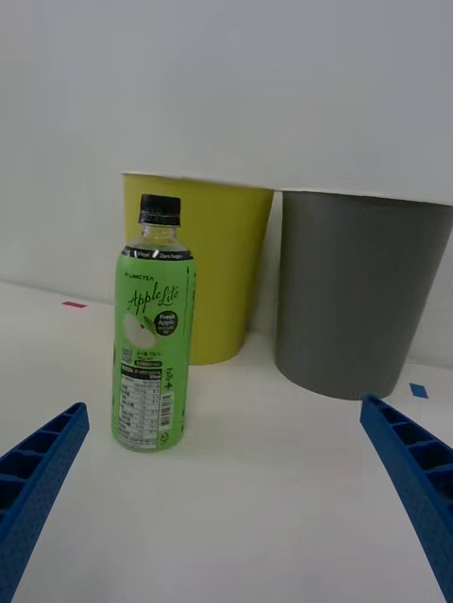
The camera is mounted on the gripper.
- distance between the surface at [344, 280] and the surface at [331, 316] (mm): 44
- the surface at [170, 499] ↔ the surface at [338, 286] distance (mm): 259
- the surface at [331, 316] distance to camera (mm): 406
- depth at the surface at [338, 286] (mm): 392
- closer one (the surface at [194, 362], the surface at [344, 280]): surface at [344, 280]
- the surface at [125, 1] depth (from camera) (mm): 529
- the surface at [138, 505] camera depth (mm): 254
